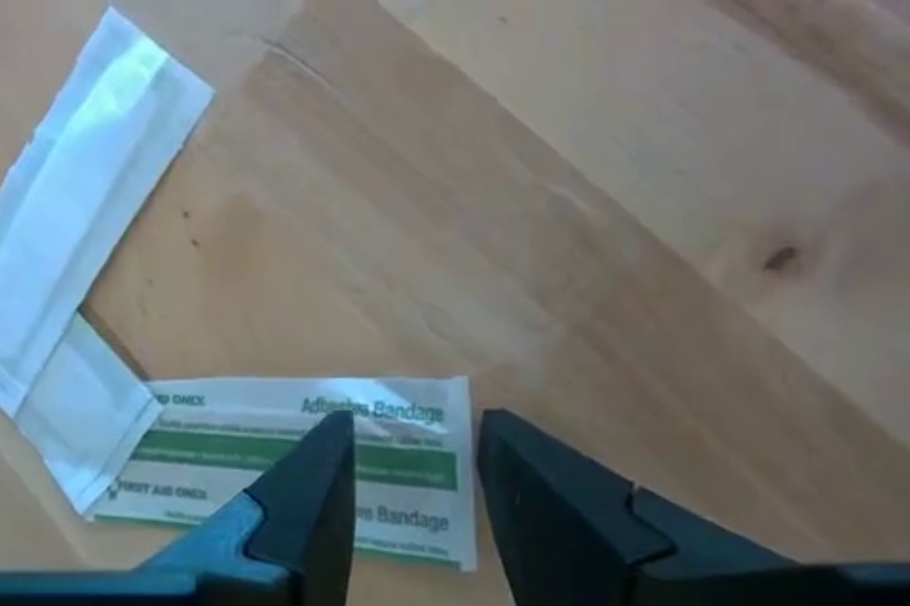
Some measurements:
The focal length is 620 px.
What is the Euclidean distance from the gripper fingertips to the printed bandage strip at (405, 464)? 0.009 metres
